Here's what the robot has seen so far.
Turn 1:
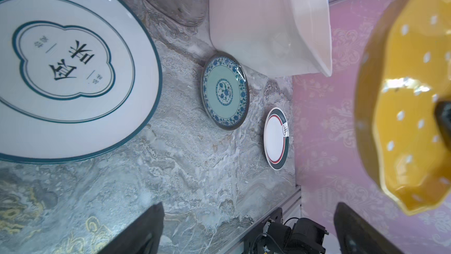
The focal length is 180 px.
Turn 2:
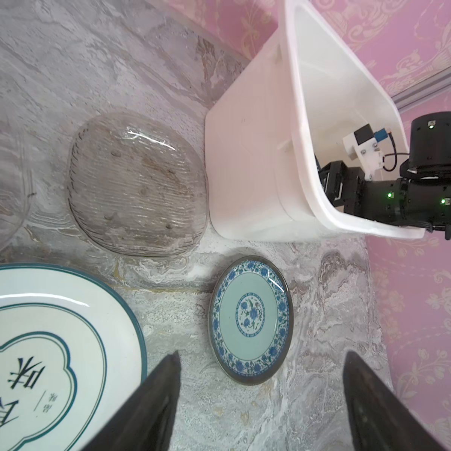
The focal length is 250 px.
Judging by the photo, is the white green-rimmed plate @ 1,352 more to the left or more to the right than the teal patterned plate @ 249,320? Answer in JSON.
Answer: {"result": "left"}
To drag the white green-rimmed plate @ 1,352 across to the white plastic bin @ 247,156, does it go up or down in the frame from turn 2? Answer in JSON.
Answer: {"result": "up"}
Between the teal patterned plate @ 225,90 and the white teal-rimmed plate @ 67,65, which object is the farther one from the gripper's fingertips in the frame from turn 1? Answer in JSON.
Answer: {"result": "teal patterned plate"}
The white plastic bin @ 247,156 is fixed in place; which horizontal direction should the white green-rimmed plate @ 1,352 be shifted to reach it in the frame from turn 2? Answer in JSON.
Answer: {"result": "right"}
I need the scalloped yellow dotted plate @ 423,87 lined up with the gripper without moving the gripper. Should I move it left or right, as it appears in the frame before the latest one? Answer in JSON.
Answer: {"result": "left"}
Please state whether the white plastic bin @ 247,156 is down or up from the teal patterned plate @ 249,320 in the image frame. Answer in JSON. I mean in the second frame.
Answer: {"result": "up"}
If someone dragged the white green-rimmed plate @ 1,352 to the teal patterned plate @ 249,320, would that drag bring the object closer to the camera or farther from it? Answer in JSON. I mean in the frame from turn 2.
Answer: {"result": "farther"}
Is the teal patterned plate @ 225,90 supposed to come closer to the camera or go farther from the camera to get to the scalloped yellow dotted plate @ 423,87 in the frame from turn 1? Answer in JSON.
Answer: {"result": "closer"}
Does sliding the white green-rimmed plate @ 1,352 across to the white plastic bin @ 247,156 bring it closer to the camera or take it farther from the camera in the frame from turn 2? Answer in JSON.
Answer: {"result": "farther"}
